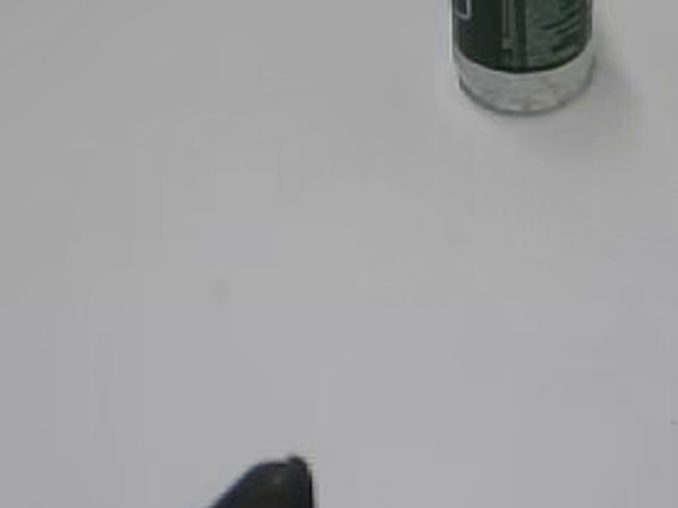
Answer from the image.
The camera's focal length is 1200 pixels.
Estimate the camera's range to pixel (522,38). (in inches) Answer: 18.1 inches
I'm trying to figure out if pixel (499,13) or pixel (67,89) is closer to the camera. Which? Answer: pixel (499,13)
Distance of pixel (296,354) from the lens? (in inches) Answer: 16.8 inches
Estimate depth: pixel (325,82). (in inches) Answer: 20.4 inches
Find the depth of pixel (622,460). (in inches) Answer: 15.1 inches
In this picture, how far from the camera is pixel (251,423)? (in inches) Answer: 16.2 inches
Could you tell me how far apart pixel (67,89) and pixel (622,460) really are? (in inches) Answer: 11.3 inches
